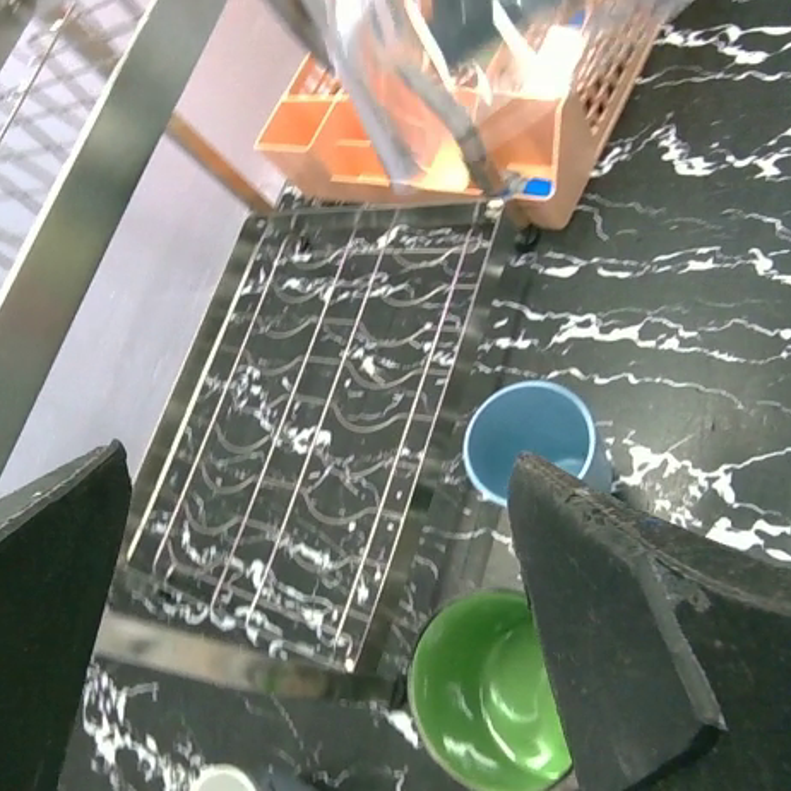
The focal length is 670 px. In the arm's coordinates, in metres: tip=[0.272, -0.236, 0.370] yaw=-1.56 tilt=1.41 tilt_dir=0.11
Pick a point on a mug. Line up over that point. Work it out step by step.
Mug: pixel (488, 690)
Where the gripper would land: (619, 659)
Offset right in the picture ~ -0.084 m
Offset up in the picture ~ -0.015 m
Picture right, in the arm's axes = (cos(yaw), sin(yaw)) = (cos(-1.56), sin(-1.56)) = (0.011, -1.000)
Picture up, in the arm's axes = (-sin(yaw), cos(yaw)) = (1.000, 0.011)
Move = offset right * picture right + offset up * picture up = -0.084 * (0.011, -1.000) + (-0.015) * (1.000, 0.011) = (-0.016, 0.084) m
New position = tip + move = (0.272, -0.236) + (-0.016, 0.084) = (0.256, -0.152) m
Distance to move = sqrt((-0.016)**2 + 0.084**2) = 0.086 m
Lined up to begin with (within 0.02 m)? 0.086 >= 0.02, so no
